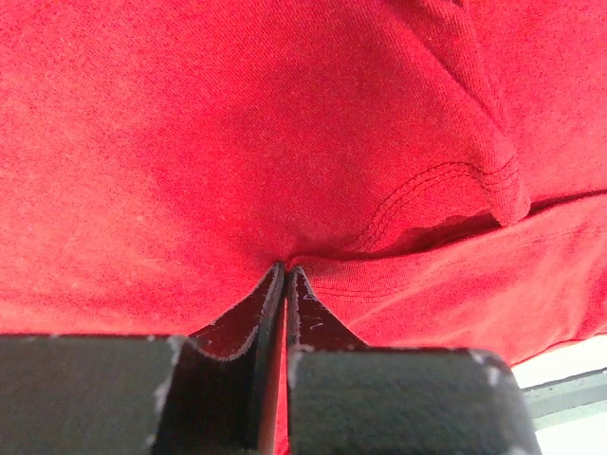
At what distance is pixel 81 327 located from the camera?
143mm

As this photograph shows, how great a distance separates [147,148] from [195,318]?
7.6cm

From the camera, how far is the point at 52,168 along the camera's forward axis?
0.339ft

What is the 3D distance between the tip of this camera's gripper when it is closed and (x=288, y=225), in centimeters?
2.7

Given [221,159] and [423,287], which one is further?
[423,287]

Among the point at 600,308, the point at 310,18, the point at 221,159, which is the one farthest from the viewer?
the point at 600,308

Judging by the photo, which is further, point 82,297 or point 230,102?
point 82,297

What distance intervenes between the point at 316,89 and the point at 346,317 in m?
0.10

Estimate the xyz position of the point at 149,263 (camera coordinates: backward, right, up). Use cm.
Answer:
(-13.2, -5.4, -1.2)

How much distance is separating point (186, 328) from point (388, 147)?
10.7 centimetres

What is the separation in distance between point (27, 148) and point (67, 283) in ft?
0.17

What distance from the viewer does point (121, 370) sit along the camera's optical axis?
32 mm

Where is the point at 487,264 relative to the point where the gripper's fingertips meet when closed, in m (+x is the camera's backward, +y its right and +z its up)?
(-0.016, 0.089, 0.002)

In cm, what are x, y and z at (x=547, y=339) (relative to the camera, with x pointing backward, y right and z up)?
(-21.4, 14.3, -6.4)

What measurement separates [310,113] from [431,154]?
0.04 m

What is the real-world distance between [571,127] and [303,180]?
95mm

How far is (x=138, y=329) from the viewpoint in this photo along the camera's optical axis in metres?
0.15

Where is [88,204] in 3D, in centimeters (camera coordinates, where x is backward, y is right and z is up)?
(-11.3, -6.5, 0.8)

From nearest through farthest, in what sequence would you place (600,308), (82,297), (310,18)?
(310,18) < (82,297) < (600,308)

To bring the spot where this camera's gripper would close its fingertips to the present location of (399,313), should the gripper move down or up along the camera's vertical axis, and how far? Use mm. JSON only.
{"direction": "down", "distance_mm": 22}

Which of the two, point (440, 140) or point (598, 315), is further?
point (598, 315)

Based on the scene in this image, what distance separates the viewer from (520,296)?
184 mm

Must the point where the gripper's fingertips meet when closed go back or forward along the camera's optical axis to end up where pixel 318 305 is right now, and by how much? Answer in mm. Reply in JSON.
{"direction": "back", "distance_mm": 49}

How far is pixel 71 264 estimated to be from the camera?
0.413 ft

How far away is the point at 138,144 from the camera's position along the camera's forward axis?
10.4 cm

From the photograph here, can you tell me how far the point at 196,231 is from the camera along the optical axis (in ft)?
0.41

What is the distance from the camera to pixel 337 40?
0.09 m
